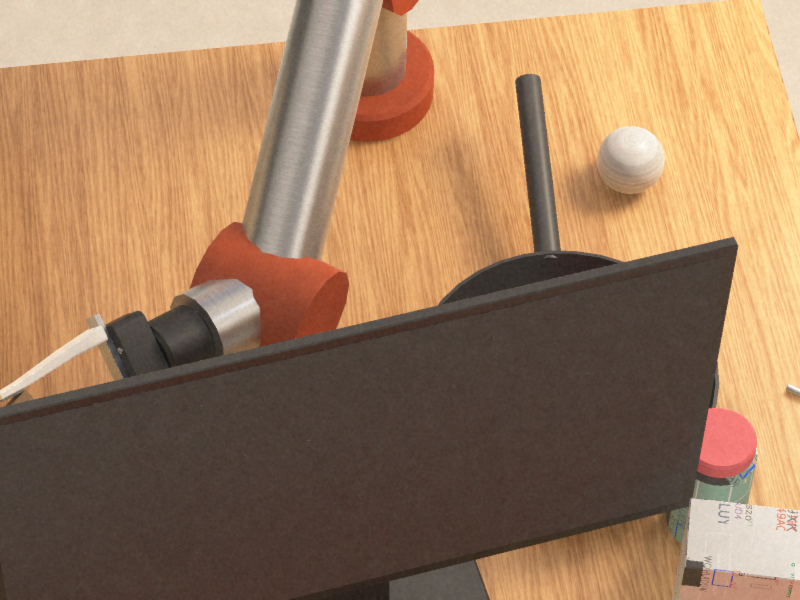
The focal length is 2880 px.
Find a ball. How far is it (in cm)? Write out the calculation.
Location: (630, 160)
Edge pixels: (597, 160), (664, 160)
Size in pixels = 664 - 597 = 67 px
Physical size ~ 5.6 cm
Distance from the camera = focal length * physical size / size in pixels = 2880 * 5.6 / 67 = 240.7 cm
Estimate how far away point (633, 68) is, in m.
2.52
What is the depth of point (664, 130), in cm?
247.6
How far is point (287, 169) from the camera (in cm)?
222.2
